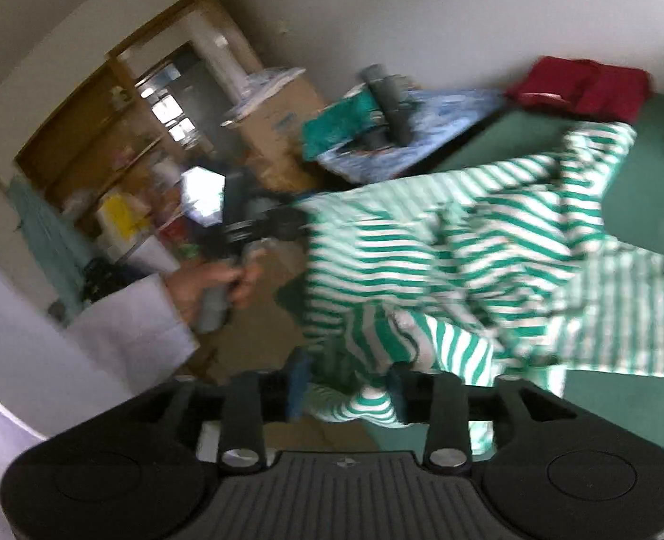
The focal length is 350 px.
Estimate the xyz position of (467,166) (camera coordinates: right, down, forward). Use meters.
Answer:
(0.229, -0.176, 0.549)

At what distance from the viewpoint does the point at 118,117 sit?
2.206 metres

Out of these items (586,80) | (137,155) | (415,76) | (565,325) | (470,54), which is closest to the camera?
(565,325)

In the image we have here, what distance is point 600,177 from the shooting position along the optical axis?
1.107ft

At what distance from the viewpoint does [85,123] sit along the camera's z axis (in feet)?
6.930

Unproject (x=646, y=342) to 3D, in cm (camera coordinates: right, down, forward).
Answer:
(27.1, 6.3, 20.9)

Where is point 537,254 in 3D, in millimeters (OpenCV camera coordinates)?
(220, -17, 333)

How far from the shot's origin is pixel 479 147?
56.7cm

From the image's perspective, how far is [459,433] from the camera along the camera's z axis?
0.208 feet

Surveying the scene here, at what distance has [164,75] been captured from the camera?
226.6 cm

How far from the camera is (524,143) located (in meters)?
0.500

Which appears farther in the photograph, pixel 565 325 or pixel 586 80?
pixel 586 80

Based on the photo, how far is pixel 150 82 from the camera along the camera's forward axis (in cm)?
223.9

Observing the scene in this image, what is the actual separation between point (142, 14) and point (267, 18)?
1.395 meters

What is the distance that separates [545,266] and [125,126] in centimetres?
289.7

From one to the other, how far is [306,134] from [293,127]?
0.376 meters

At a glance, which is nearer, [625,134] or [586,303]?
[586,303]

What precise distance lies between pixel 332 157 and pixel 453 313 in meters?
0.724

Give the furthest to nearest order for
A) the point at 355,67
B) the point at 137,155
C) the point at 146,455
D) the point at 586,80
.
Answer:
the point at 137,155, the point at 355,67, the point at 586,80, the point at 146,455

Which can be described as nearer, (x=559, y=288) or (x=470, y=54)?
(x=559, y=288)

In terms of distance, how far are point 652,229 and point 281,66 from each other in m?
1.799

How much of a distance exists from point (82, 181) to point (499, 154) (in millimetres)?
2916

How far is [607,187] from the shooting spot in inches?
13.42
